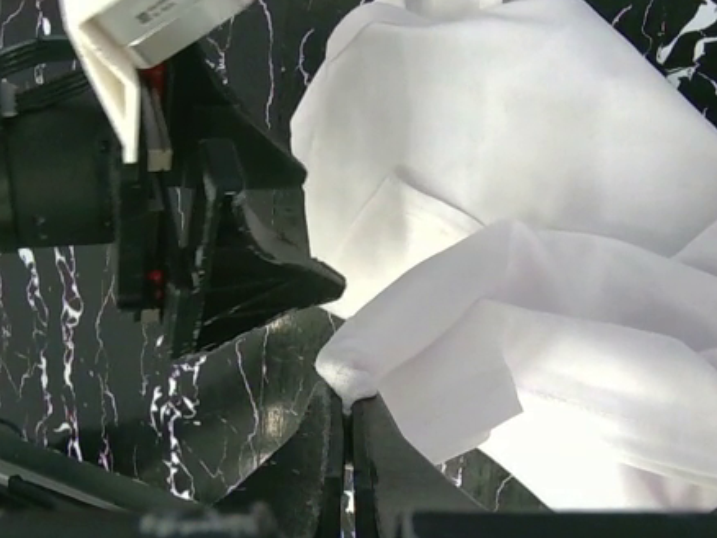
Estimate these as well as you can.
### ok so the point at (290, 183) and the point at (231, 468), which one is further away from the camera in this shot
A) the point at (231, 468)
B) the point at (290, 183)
A)

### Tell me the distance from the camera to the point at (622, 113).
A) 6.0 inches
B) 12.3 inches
B)

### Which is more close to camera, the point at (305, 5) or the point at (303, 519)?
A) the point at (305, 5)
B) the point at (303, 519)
B)

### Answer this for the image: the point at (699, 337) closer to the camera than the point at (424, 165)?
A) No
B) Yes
B)

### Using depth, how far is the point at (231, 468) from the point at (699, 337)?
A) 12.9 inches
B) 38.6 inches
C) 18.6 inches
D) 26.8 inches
A)

